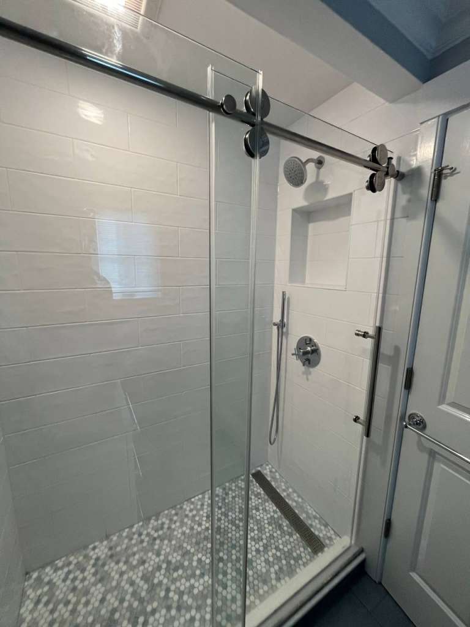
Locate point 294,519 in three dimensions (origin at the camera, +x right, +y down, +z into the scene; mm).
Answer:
(362, 1251, 1521)

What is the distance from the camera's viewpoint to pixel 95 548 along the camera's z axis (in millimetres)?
1355

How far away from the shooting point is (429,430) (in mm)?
996

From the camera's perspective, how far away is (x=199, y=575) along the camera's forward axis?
1.25m

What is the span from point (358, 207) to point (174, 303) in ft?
3.45

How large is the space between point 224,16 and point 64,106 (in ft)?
2.34

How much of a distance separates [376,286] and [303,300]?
453 millimetres

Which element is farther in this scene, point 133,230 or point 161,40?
point 133,230

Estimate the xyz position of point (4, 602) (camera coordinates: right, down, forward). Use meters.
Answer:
(-0.90, 1.13, 0.98)

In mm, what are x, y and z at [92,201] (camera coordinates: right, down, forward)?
(-644, -506, 1129)

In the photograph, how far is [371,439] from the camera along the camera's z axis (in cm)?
122

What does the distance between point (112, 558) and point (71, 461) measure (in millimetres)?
565

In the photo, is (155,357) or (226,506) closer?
(226,506)

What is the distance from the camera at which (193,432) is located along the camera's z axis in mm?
1576

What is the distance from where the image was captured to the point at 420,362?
1.01 metres

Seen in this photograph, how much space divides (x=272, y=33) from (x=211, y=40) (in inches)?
9.7

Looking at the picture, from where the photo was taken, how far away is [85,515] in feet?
4.41

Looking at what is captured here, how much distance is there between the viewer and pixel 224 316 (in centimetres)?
98

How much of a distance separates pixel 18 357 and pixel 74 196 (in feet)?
2.44

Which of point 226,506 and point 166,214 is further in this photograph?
point 166,214

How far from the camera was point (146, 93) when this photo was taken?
46.7 inches
